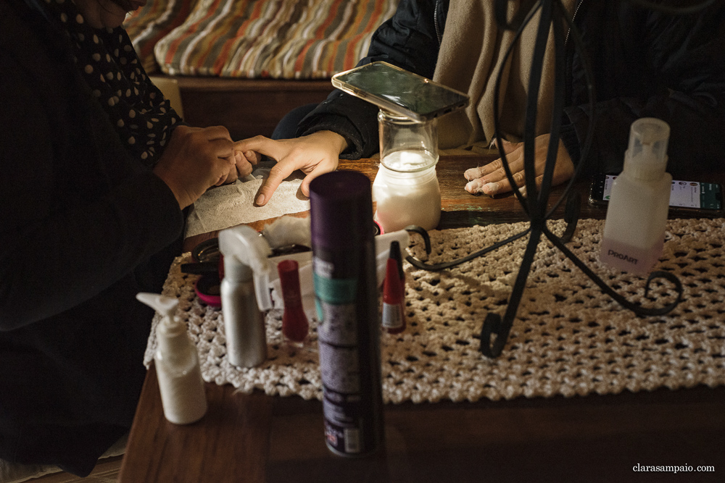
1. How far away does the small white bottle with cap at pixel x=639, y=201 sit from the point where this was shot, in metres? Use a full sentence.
Seen from the camera, the small white bottle with cap at pixel x=639, y=201 lies at a depth of 0.846 m.
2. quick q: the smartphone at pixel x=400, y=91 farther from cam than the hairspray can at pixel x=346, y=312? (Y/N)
Y
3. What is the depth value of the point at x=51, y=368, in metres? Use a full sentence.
The z-distance from the camera to the point at x=51, y=368 is 1.010 m.
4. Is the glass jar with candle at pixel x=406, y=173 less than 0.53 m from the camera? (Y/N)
N
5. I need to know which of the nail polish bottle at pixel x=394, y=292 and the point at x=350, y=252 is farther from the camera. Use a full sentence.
Of the nail polish bottle at pixel x=394, y=292 and the point at x=350, y=252, the camera is farther from the nail polish bottle at pixel x=394, y=292.
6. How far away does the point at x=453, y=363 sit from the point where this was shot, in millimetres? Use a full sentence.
The camera is separated from the point at x=453, y=363 by 796 mm.
